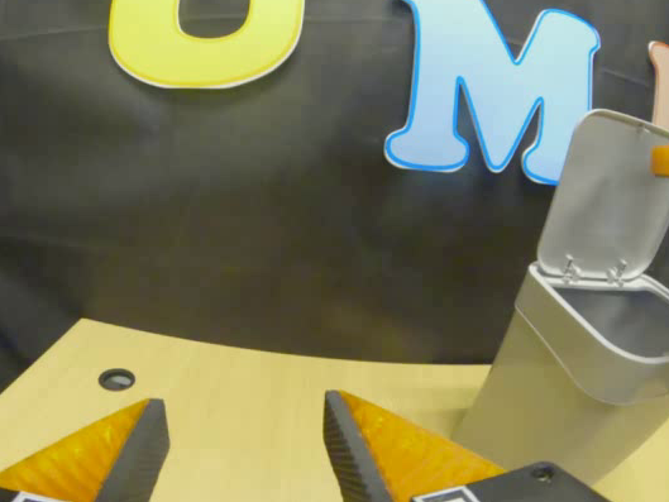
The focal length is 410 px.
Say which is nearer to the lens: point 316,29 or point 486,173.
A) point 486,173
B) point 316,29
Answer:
B) point 316,29
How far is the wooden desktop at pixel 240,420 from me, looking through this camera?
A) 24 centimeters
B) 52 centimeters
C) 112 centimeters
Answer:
B) 52 centimeters
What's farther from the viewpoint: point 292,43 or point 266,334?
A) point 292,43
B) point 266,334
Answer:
B) point 266,334
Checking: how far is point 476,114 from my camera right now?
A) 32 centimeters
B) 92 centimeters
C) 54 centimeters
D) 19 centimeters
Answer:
C) 54 centimeters
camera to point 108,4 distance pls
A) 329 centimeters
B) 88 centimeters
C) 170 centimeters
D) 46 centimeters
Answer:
D) 46 centimeters
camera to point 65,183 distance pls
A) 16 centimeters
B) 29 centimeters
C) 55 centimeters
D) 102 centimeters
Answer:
C) 55 centimeters
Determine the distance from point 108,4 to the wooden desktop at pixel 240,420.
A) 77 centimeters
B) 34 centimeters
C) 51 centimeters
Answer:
A) 77 centimeters
